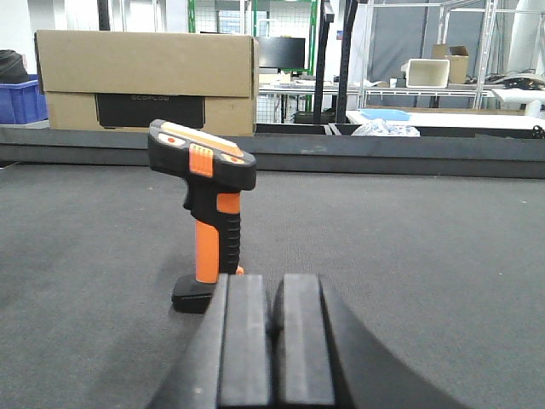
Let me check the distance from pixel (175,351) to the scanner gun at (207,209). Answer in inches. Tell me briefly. Roughly 5.1 in.
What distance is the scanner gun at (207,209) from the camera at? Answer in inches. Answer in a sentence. The camera is 16.1 in from the scanner gun at (207,209).
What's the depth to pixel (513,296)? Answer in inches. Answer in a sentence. It's about 18.2 in away.
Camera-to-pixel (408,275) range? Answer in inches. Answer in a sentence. I'd estimate 19.9 in.
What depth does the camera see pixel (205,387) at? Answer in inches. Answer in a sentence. It's roughly 2.9 in from the lens.
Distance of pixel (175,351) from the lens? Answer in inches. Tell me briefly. 14.4 in or so.
